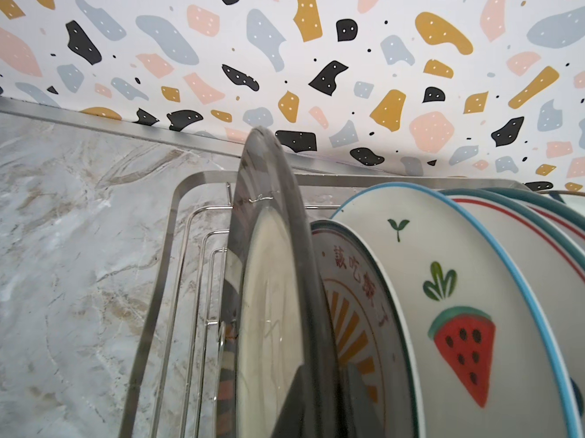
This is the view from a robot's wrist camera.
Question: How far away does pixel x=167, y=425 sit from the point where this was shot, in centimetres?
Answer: 24.5 centimetres

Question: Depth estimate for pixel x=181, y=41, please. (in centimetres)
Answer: 32.6 centimetres

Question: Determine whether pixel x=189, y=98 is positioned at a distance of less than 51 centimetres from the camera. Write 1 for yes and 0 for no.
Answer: 1

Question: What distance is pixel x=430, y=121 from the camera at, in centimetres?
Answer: 34.6 centimetres

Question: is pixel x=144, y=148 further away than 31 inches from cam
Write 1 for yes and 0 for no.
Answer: 0

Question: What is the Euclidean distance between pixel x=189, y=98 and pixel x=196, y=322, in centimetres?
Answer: 25.3 centimetres

